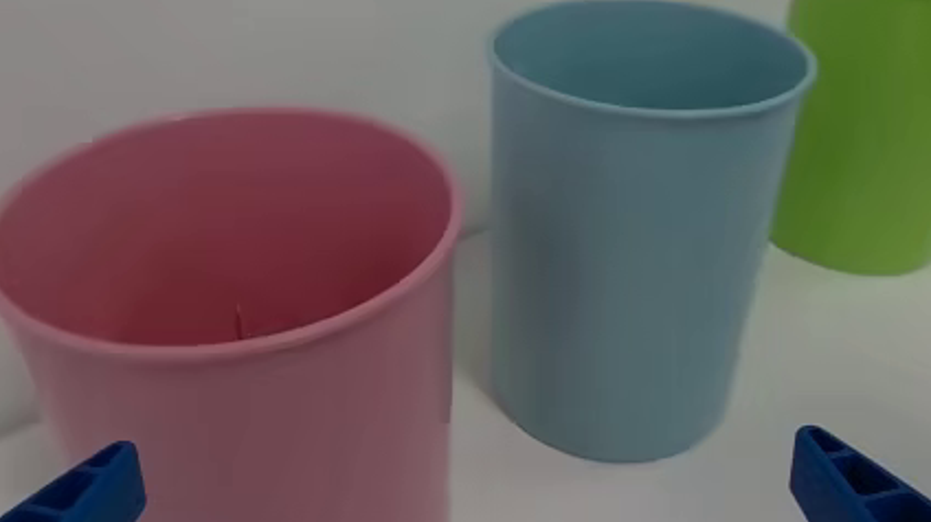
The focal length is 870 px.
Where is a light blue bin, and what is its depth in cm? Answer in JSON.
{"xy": [633, 257], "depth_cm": 42.0}
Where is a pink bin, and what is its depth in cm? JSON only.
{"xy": [262, 479], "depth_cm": 27.4}
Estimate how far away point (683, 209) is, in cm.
40.4
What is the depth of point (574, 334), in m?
0.455
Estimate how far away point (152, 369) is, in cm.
24.3
